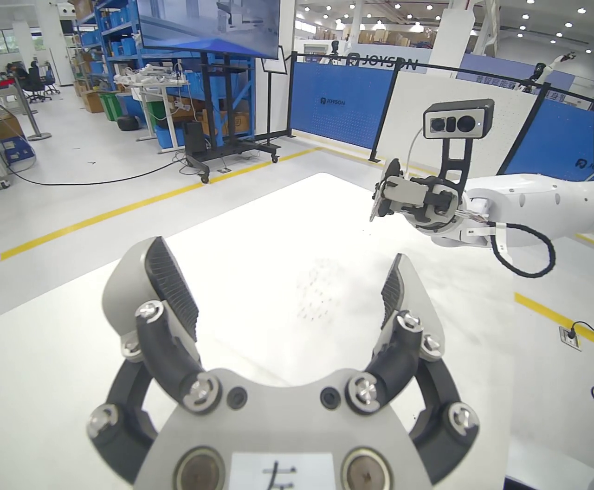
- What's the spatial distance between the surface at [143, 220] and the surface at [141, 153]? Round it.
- 1.6 m
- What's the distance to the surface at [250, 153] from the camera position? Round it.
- 2.8 m
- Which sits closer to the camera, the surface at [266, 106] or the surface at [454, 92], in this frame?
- the surface at [454, 92]
